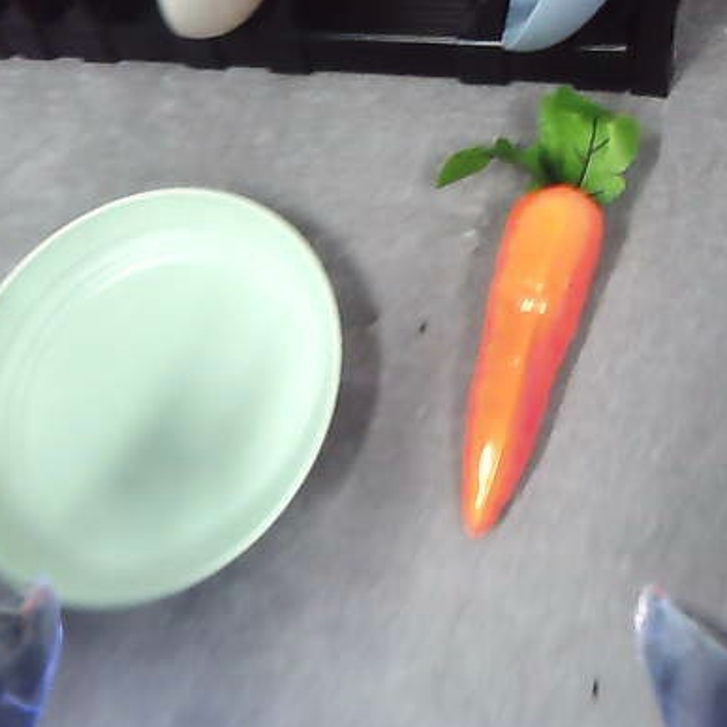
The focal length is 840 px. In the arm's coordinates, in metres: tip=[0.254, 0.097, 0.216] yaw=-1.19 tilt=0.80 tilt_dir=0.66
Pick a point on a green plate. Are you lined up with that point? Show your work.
Green plate: pixel (145, 378)
Going straight down, the gripper lands at: (495, 720)
Offset right in the picture ≈ -0.156 m
Offset up in the picture ≈ 0.155 m
Picture right, in the arm's axes = (cos(yaw), sin(yaw)) = (cos(-1.19), sin(-1.19)) = (0.372, -0.928)
Picture up, in the arm's axes = (-sin(yaw), cos(yaw)) = (0.928, 0.372)
Move = offset right × picture right + offset up × picture up = -0.156 × (0.372, -0.928) + 0.155 × (0.928, 0.372) = (0.086, 0.202) m
Target = tip + move = (0.254, 0.097) + (0.086, 0.202) = (0.340, 0.299) m
Distance to move = √(0.086² + 0.202²) = 0.220 m
Lined up (within 0.02 m)? 0.220 ≥ 0.02, so no
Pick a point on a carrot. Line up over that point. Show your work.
Carrot: pixel (585, 149)
Going straight down, the gripper lands at: (495, 720)
Offset right in the picture ≈ 0.052 m
Offset up in the picture ≈ 0.217 m
Picture right, in the arm's axes = (cos(yaw), sin(yaw)) = (cos(-1.19), sin(-1.19)) = (0.372, -0.928)
Picture up, in the arm's axes = (-sin(yaw), cos(yaw)) = (0.928, 0.372)
Move = offset right × picture right + offset up × picture up = 0.052 × (0.372, -0.928) + 0.217 × (0.928, 0.372) = (0.221, 0.032) m
Target = tip + move = (0.254, 0.097) + (0.221, 0.032) = (0.475, 0.129) m
Distance to move = √(0.221² + 0.032²) = 0.223 m
Lined up already (within 0.02 m)? 0.223 ≥ 0.02, so no
